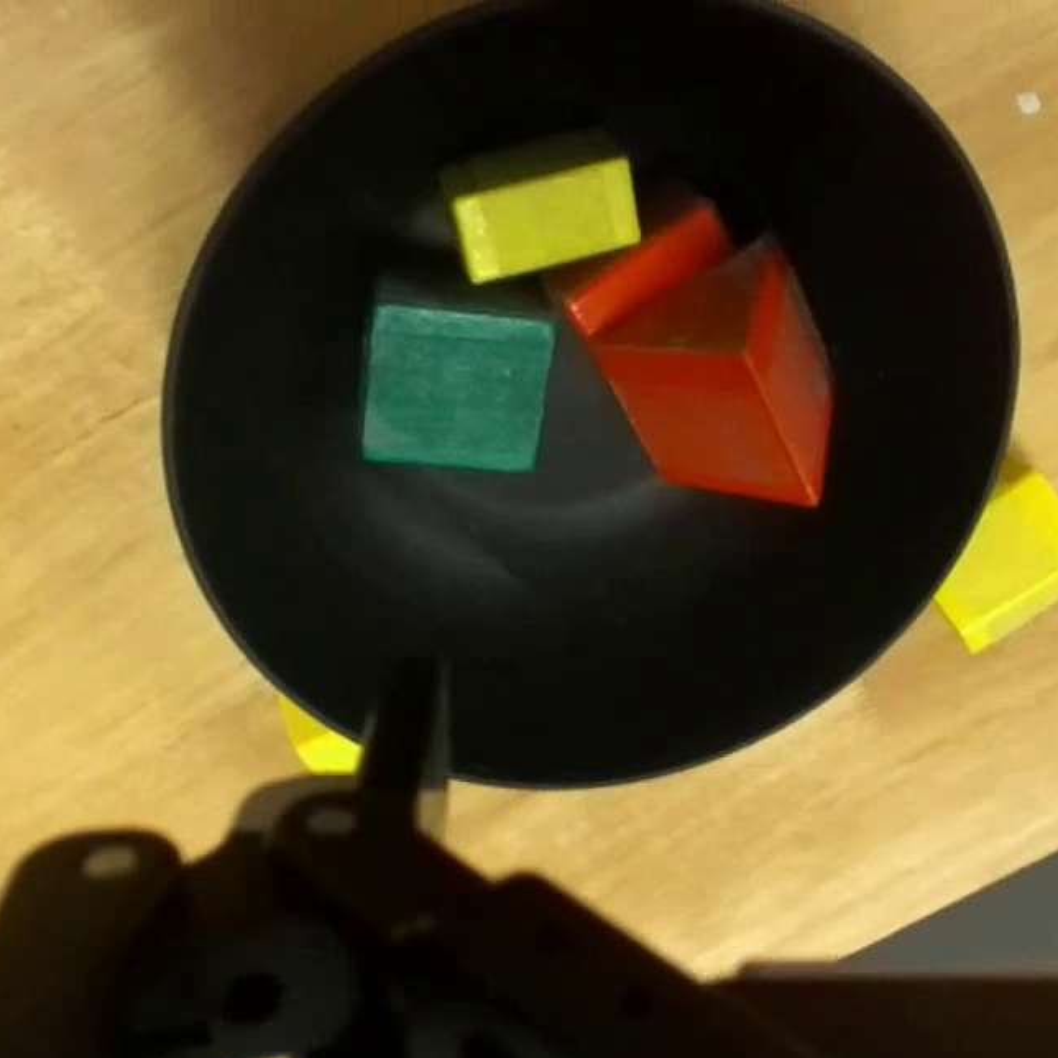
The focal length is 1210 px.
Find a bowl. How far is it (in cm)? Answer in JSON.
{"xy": [597, 657], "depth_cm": 30.3}
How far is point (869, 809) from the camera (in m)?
0.403
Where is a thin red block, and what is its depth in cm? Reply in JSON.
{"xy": [656, 270], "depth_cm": 25.7}
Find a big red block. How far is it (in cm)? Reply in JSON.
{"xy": [720, 404], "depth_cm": 25.1}
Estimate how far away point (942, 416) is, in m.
0.264
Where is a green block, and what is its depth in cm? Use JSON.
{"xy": [459, 393], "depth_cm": 26.5}
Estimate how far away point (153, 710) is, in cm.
33.4
